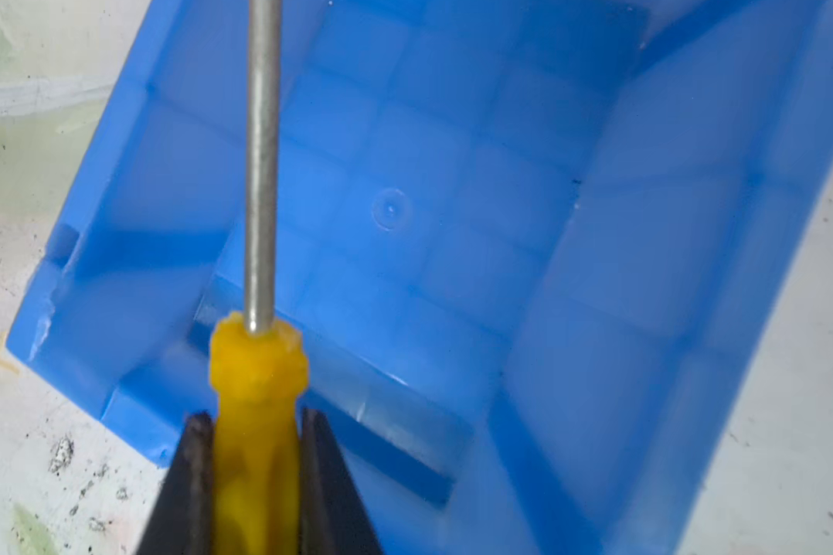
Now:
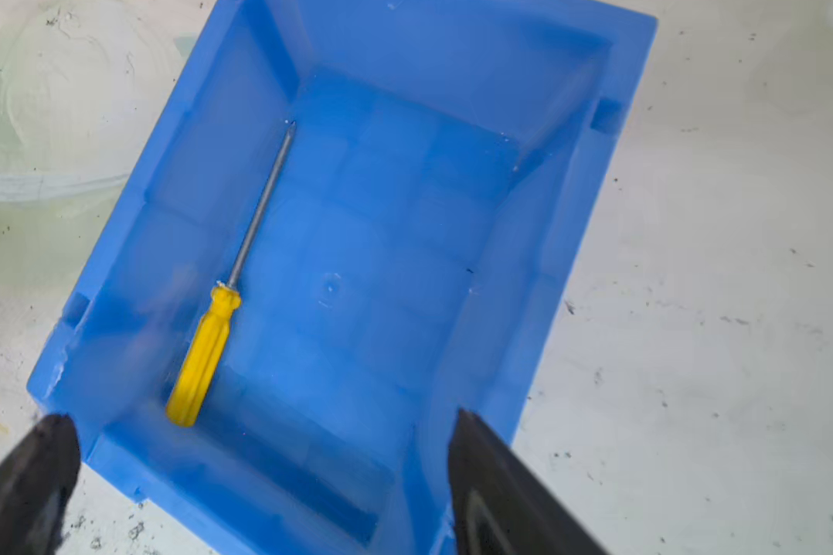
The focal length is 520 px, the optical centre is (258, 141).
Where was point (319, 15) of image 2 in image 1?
out of view
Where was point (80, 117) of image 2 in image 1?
[77, 12]
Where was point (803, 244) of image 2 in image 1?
out of view
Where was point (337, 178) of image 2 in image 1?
[396, 70]
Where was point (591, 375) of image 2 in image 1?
hidden
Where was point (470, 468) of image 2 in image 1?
on the gripper
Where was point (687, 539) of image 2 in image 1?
out of view
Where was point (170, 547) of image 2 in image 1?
hidden
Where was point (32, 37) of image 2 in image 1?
out of view
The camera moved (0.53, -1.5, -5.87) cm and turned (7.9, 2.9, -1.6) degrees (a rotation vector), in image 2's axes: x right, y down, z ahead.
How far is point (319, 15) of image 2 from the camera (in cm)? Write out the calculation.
Same point in image 1: out of view, so can't triangulate
Depth by eye ≈ 25.7 cm
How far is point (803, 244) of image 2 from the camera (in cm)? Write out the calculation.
Same point in image 1: out of view, so can't triangulate
Depth by eye ≈ 23.7 cm
